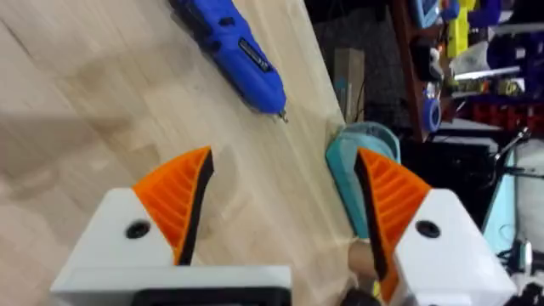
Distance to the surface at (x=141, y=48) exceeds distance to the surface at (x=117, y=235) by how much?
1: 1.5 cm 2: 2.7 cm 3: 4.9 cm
2
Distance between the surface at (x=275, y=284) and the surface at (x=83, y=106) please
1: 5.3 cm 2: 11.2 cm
2
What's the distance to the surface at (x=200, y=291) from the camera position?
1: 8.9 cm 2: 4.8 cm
1
